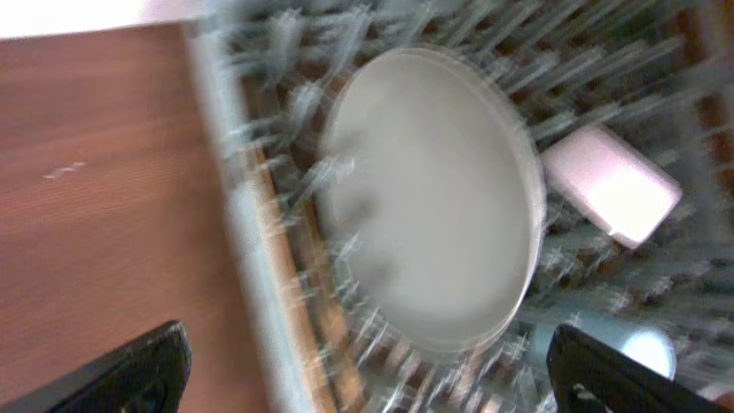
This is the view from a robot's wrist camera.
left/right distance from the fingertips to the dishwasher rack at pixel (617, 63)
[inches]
right: 10.5 inches
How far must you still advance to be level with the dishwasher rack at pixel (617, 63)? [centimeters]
34.7 centimeters
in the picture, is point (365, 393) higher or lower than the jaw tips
lower
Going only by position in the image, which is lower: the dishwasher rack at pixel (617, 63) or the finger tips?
the finger tips
